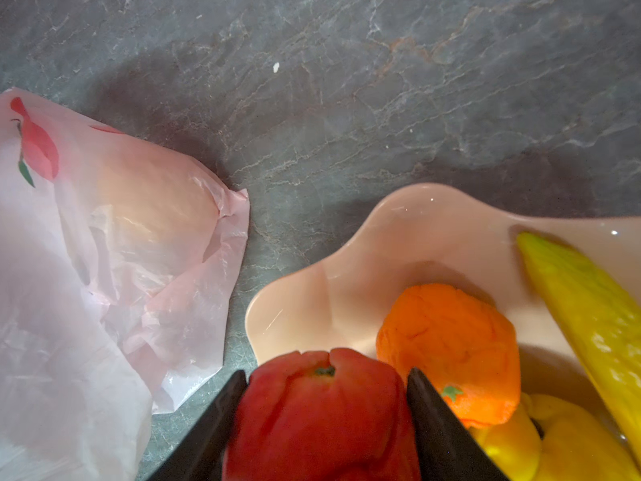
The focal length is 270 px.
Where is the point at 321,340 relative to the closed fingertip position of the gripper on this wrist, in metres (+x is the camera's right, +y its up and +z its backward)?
(0.001, -0.010, -0.074)

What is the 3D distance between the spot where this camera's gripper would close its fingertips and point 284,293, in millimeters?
59

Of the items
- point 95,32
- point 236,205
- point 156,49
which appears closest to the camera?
point 236,205

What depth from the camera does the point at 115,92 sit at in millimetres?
278

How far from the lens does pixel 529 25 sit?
0.159 m

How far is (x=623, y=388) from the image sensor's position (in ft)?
0.327

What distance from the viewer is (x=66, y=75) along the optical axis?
0.305m

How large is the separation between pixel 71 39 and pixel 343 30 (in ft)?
1.058

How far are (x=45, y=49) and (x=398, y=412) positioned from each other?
0.496 m

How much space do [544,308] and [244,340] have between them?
204 millimetres

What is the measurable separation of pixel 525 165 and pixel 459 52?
80 millimetres

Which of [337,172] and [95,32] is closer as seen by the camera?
[337,172]

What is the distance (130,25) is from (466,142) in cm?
33.6

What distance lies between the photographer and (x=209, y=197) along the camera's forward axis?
20.9 cm

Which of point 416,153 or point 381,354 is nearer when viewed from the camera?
point 381,354

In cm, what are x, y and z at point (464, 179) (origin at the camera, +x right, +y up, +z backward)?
(9.3, 3.7, -17.2)

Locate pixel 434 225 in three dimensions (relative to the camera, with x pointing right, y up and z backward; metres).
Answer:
(0.054, 0.007, -0.129)

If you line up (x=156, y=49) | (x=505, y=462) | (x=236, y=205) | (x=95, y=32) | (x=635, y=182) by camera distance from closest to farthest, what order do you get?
(x=505, y=462) < (x=635, y=182) < (x=236, y=205) < (x=156, y=49) < (x=95, y=32)

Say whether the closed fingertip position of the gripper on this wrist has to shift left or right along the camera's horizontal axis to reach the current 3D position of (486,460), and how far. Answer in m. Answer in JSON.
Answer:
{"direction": "right", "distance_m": 0.034}

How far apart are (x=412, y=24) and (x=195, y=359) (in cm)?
27.4

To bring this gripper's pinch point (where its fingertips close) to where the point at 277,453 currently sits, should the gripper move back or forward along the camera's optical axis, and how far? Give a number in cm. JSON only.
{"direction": "back", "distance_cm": 2.8}

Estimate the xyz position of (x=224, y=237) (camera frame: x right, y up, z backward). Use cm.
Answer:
(-7.7, 0.2, -21.7)

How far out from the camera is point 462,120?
0.172m

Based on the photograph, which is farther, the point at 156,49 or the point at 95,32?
the point at 95,32

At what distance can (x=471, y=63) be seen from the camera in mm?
170

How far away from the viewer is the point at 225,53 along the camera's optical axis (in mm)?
233

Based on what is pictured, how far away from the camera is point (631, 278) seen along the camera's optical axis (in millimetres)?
106
